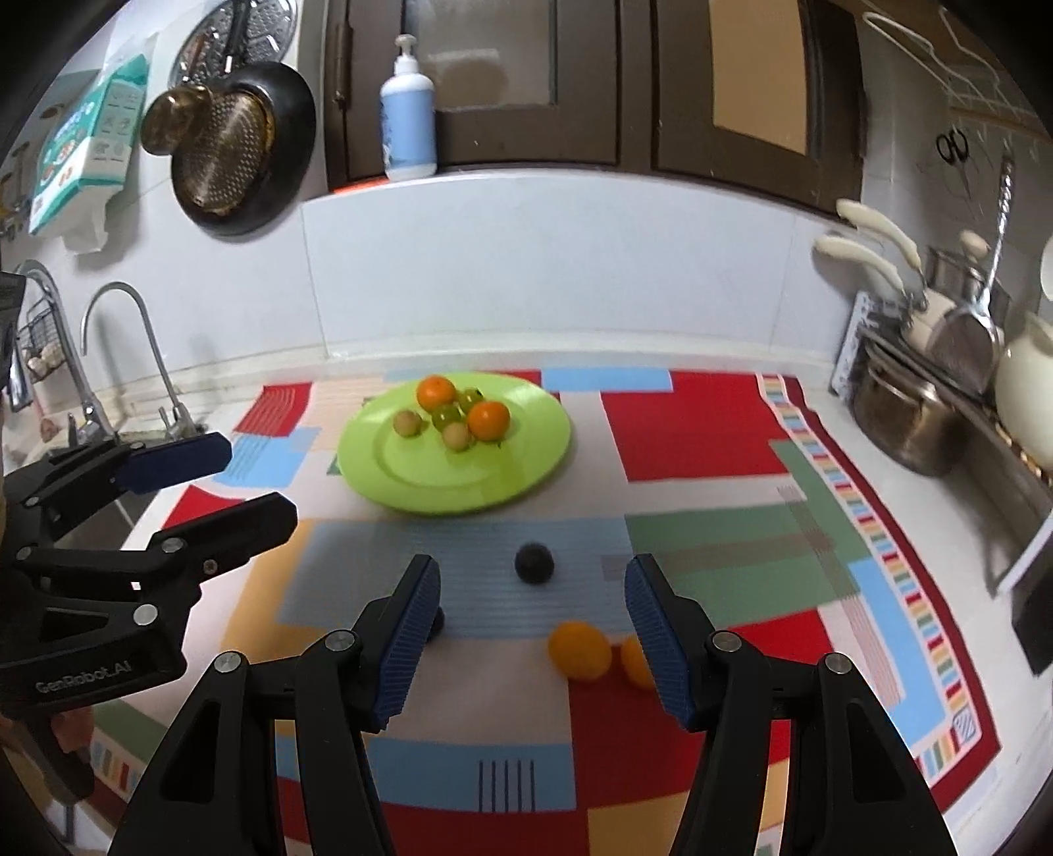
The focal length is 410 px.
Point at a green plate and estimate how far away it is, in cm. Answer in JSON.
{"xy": [414, 473], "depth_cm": 34.1}
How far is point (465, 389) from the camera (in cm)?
40.8
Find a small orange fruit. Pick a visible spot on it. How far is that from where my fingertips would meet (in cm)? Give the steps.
Where the fingertips would meet: pixel (535, 564), depth: about 12.9 cm
Small orange fruit: pixel (487, 420), depth: about 35.4 cm
Ahead = object depth - fingertip depth = 35.4 - 12.9 = 22.5 cm
Right of the fingertips: about -4.0 cm
Down from the fingertips: about -6.5 cm
Straight-line distance = sqrt(ahead^2 + right^2 + down^2) = sqrt(22.5^2 + (-4.0)^2 + (-6.5)^2) = 23.8 cm
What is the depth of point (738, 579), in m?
0.25
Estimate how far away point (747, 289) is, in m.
0.42
